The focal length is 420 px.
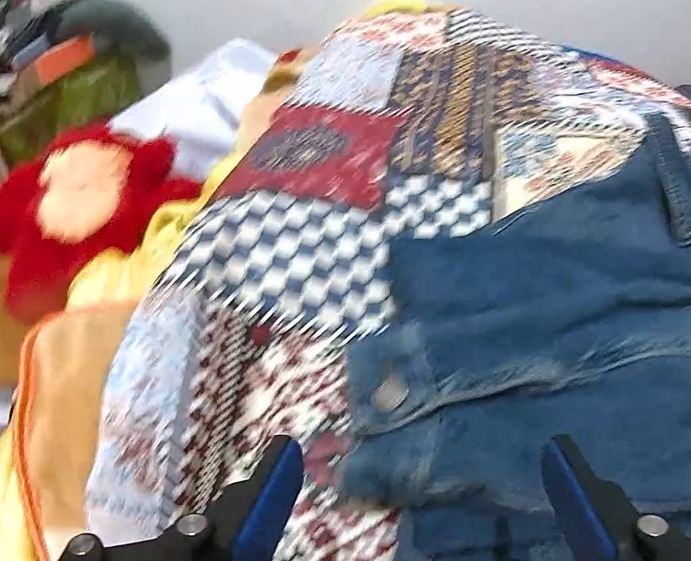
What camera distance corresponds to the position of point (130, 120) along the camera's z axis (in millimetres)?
645

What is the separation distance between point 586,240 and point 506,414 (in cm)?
13.9

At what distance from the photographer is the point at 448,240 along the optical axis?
0.906 feet

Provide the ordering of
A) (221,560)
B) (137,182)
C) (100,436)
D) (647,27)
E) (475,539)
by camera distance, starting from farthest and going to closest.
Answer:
(647,27), (137,182), (100,436), (475,539), (221,560)

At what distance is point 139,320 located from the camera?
23.9cm

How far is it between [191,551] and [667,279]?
295 millimetres

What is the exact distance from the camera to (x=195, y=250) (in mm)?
280

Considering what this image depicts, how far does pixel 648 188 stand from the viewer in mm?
243

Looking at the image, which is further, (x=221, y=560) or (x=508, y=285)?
(x=508, y=285)

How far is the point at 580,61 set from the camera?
54.7 centimetres

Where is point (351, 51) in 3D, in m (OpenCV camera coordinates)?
(-0.005, -0.331, 0.533)

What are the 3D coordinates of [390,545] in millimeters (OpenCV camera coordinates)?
(19, 140, 187)

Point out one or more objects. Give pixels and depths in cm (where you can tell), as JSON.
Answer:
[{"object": "red plush toy", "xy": [79, 198], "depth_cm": 38.9}, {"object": "blue denim jacket", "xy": [656, 305], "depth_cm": 20.4}, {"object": "patchwork bedspread", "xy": [301, 238], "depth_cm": 31.3}, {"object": "metal button", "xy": [388, 391], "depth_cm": 21.4}, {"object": "green box", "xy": [83, 102]}]

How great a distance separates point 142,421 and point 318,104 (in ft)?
1.35

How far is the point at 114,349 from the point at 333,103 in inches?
15.13

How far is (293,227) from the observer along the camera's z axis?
315mm

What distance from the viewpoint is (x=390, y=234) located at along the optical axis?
12.83 inches
